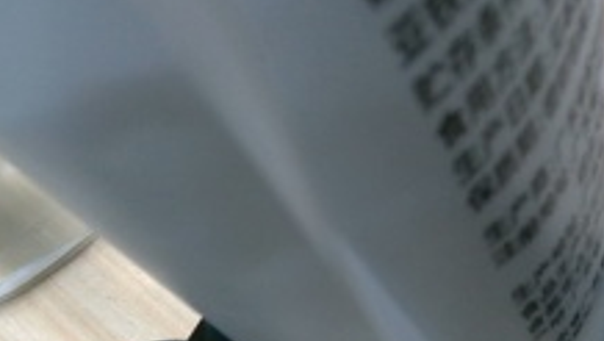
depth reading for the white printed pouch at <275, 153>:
2 in
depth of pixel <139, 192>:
2 in
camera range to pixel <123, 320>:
8 in
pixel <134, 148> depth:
2 in
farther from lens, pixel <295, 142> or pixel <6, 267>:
pixel <6, 267>
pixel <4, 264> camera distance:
8 in
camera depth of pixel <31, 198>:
9 in
